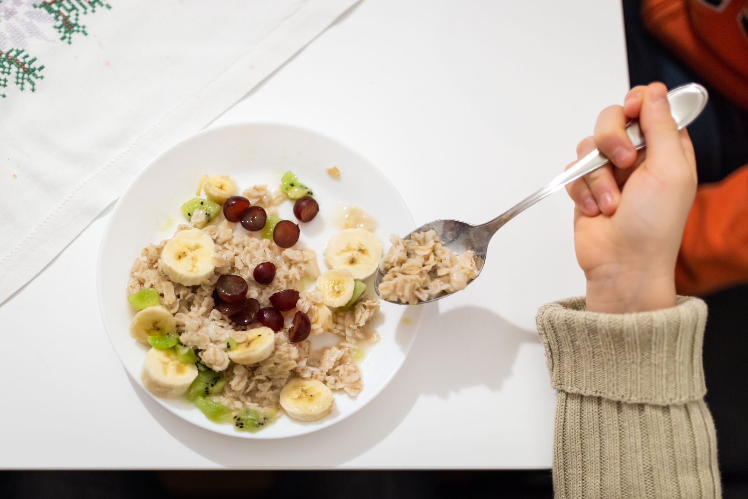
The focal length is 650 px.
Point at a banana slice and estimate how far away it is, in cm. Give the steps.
Pixel: (354, 252)
Edges: (325, 248), (381, 256)
Span in pixels = √((381 − 325)² + (256 − 248)²) = 57 px
Physical span ≈ 3.4 cm
Depth = focal length × physical span / span in pixels = 650 × 3.4 / 57 = 38.8 cm
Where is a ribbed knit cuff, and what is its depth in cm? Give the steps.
Pixel: (625, 351)
Edges: (543, 343), (700, 358)
Span in pixels = √((700 − 543)² + (358 − 343)²) = 158 px
Physical span ≈ 8.5 cm
Depth = focal length × physical span / span in pixels = 650 × 8.5 / 158 = 35.0 cm
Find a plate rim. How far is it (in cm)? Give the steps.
Pixel: (109, 228)
Edges: (201, 129), (300, 435)
Span in pixels = √((300 − 201)² + (435 − 129)²) = 322 px
Physical span ≈ 18.6 cm
Depth = focal length × physical span / span in pixels = 650 × 18.6 / 322 = 37.5 cm
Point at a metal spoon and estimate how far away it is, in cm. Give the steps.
Pixel: (592, 162)
Edges: (376, 289), (706, 92)
Span in pixels = √((706 − 376)² + (289 − 92)²) = 384 px
Physical span ≈ 21.3 cm
Depth = focal length × physical span / span in pixels = 650 × 21.3 / 384 = 36.1 cm
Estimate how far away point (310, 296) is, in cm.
38.8
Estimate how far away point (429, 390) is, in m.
0.395
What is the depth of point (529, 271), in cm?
41.0
